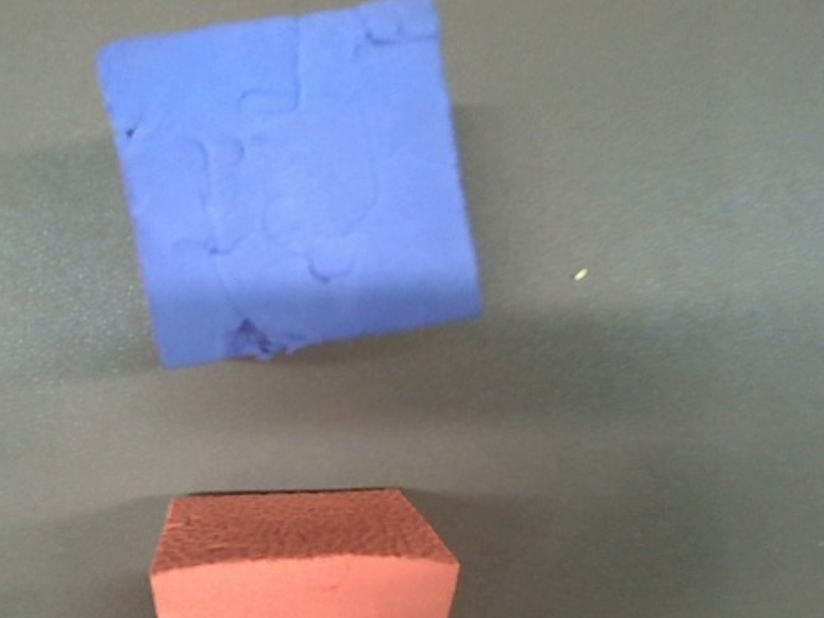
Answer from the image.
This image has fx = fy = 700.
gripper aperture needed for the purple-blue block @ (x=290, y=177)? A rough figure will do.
6 cm
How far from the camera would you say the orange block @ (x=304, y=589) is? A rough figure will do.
13 cm
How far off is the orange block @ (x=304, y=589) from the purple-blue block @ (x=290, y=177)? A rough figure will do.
8 cm
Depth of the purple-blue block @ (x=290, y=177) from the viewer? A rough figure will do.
13 cm
